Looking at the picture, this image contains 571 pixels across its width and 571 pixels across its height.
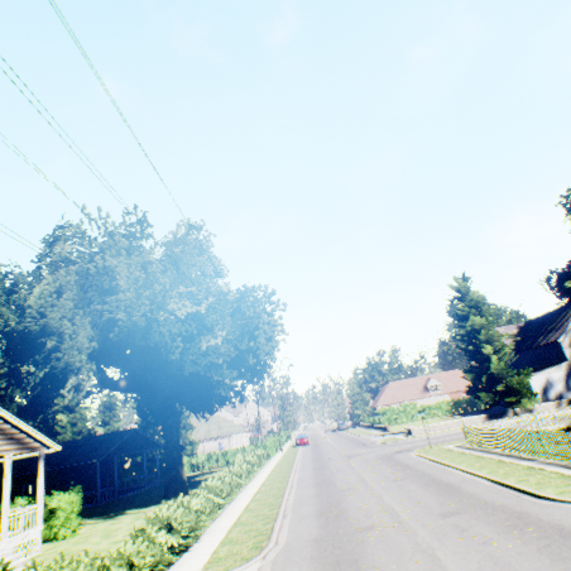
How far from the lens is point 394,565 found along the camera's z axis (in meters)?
10.5

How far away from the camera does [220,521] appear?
18783mm

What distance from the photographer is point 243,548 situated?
1377cm

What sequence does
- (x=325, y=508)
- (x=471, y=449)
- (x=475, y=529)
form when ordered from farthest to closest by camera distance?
(x=471, y=449) → (x=325, y=508) → (x=475, y=529)

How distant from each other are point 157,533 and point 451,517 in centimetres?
959

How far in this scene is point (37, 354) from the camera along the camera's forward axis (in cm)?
2742

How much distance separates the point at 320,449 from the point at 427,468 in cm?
2875

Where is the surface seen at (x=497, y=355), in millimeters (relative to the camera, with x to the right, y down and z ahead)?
(22558, 7479, 45930)

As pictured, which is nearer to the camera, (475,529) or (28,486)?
(475,529)

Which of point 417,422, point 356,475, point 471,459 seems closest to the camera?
point 471,459

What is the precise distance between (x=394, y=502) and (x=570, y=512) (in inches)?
254

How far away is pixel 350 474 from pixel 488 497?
12.1 metres

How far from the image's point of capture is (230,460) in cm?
5098

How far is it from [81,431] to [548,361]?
61.5 m

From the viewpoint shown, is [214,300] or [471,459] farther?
[214,300]

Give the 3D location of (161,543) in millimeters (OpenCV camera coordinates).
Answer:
(-3979, 8086, 12939)

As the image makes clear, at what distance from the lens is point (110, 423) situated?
55.0 metres

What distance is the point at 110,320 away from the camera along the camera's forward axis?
2935cm

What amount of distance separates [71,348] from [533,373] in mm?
50303

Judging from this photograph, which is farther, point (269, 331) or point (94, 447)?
point (94, 447)

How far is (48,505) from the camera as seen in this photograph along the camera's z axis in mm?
21878

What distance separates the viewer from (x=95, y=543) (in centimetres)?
1919

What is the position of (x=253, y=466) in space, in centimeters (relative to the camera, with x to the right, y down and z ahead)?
(-298, 1552, 3559)
